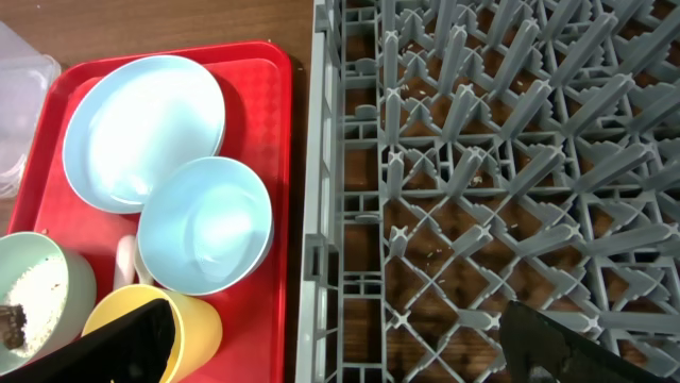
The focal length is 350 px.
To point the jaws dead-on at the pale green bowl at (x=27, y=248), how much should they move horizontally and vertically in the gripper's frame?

Left: 294 mm / down: 113 mm.

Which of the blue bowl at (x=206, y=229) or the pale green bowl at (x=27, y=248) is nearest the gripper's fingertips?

The blue bowl.

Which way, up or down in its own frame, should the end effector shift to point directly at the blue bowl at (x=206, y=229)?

Down.

